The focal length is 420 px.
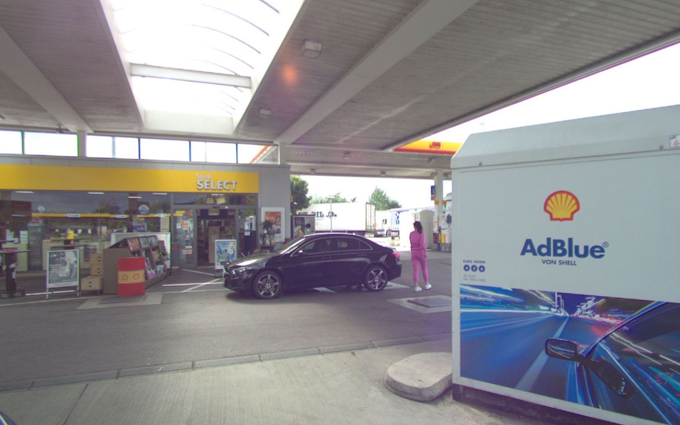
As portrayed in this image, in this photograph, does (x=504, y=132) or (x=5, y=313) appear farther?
(x=5, y=313)

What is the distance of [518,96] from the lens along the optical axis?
3273 mm

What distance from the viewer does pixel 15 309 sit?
28.7 feet

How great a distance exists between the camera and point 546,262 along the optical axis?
3.20 meters

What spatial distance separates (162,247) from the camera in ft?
45.5

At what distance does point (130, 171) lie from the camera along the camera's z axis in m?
15.3

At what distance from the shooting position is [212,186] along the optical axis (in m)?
16.3

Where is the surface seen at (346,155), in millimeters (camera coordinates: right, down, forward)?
(321, -2727, 20717)

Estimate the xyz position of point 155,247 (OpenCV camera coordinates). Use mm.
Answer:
(-5599, 1047, 12872)

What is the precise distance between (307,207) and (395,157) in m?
24.7

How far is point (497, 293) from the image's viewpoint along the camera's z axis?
9969mm

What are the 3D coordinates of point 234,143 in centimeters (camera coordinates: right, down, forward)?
(-424, -269, 1712)

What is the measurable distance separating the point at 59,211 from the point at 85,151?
978 centimetres

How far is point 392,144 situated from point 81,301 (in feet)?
43.3

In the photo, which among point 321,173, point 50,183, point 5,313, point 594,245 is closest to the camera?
point 594,245

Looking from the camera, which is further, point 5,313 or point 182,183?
point 182,183

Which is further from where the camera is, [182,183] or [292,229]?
[292,229]

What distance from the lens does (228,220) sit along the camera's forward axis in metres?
22.4

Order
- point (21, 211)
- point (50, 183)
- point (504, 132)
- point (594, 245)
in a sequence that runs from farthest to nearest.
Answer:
point (21, 211)
point (50, 183)
point (504, 132)
point (594, 245)

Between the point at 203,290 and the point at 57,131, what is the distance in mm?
8870

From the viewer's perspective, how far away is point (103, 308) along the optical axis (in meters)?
8.65

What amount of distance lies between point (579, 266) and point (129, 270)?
9.54 m

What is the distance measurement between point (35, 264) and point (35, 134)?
4.40 metres
